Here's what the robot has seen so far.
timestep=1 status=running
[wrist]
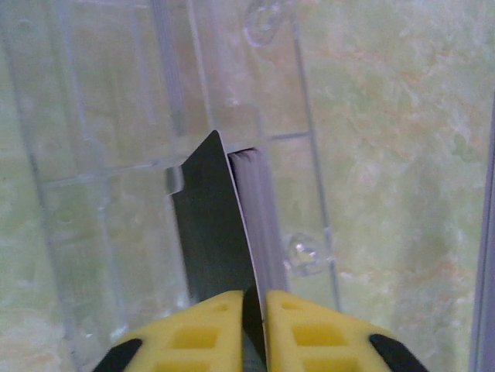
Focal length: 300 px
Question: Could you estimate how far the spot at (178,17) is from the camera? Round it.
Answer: About 0.19 m.

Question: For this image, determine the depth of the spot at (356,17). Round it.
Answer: About 0.26 m.

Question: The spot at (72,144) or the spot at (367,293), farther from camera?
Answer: The spot at (367,293).

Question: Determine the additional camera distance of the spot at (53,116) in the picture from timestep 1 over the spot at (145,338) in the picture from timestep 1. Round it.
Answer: About 0.09 m.

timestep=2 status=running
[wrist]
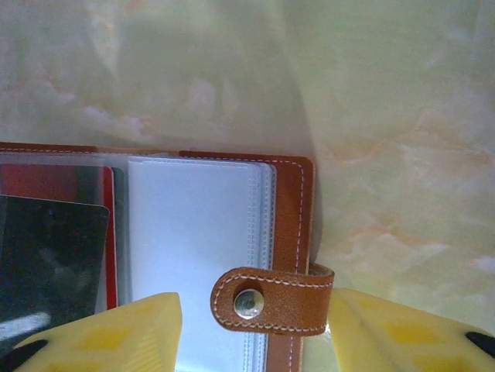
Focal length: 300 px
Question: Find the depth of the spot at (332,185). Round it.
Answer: About 0.11 m.

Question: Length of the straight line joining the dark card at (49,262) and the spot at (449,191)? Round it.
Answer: About 0.15 m.

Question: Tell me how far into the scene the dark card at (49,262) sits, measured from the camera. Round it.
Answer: About 0.12 m.

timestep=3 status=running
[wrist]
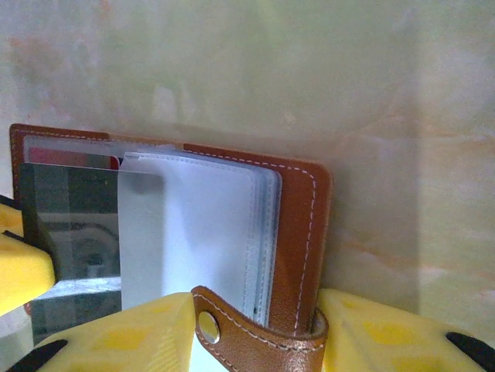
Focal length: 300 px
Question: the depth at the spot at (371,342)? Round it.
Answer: About 0.06 m.

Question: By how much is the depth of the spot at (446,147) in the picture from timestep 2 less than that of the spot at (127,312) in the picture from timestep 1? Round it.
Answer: 0.07 m.

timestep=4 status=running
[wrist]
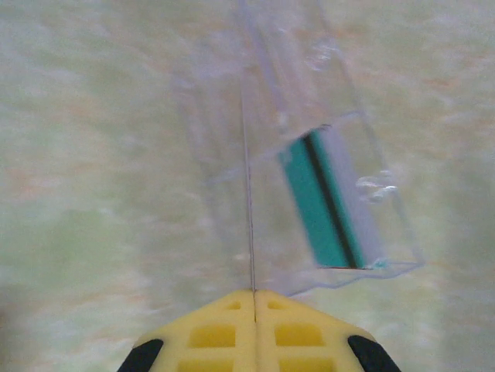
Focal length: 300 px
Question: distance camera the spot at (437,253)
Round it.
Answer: About 0.29 m.

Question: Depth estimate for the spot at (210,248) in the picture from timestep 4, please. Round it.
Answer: About 0.25 m.

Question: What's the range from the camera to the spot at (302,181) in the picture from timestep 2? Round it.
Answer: About 0.11 m.

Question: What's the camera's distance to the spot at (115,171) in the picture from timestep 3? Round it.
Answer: About 0.11 m.

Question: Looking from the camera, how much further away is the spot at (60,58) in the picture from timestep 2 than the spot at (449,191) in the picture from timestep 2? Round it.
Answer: About 0.05 m.

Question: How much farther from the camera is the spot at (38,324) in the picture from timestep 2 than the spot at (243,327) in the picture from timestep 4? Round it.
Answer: 0.06 m.

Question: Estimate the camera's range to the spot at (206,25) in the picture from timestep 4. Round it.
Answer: About 0.29 m.

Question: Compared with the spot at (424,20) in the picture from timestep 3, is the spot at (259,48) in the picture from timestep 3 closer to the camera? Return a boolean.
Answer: False

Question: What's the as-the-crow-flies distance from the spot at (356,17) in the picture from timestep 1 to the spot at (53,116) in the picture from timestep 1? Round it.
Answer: About 0.25 m.

